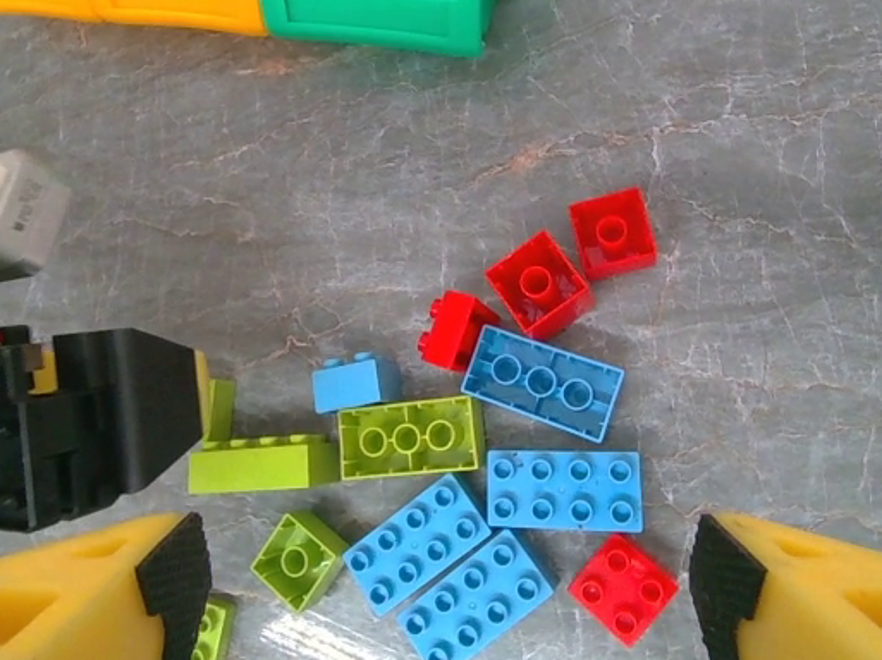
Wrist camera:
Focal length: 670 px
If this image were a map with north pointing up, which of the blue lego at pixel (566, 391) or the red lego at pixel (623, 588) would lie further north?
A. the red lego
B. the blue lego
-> B. the blue lego
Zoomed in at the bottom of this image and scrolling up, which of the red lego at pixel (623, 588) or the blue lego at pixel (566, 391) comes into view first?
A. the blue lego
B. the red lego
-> B. the red lego
